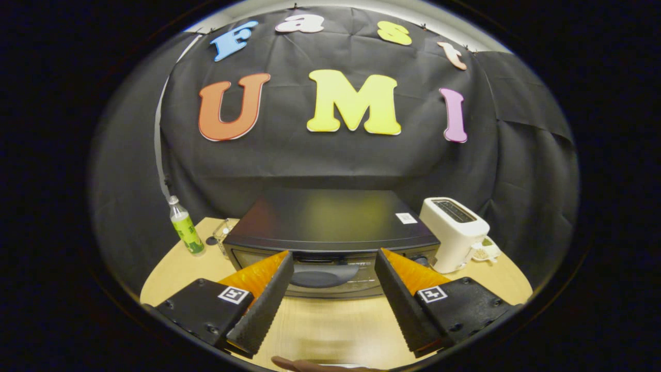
How far back is the white pop-up toaster at (454,233) relative to the dark curved door handle at (324,276), as seen by the camera? (Unit: millimeters) Reply in plain English.

The white pop-up toaster at (454,233) is farther by 108 mm.

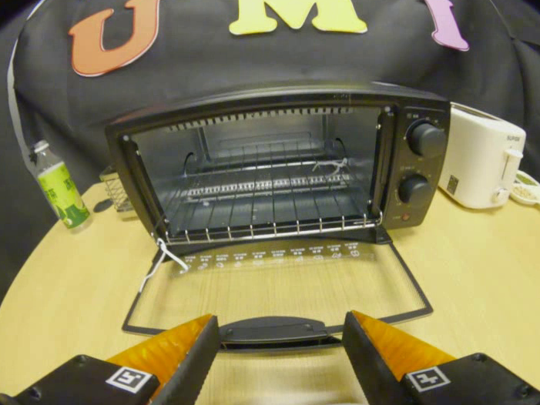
How far back is the toaster oven at (276,164) relative to the spot at (135,166), as seen by the camera? (Unit: millimeters) Reply in plain English.

The toaster oven at (276,164) is farther by 171 mm.

